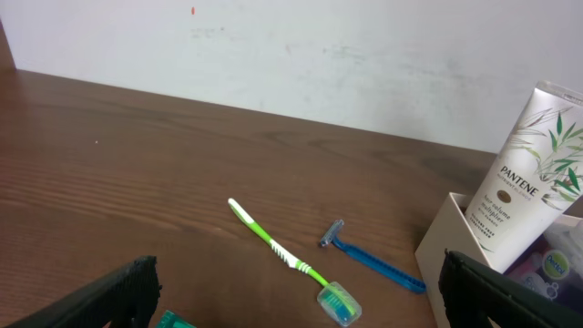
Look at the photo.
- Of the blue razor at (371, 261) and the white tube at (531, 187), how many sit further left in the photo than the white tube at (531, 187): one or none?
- one
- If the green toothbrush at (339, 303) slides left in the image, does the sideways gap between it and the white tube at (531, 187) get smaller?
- no
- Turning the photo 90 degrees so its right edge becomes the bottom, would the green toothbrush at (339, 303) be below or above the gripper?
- below
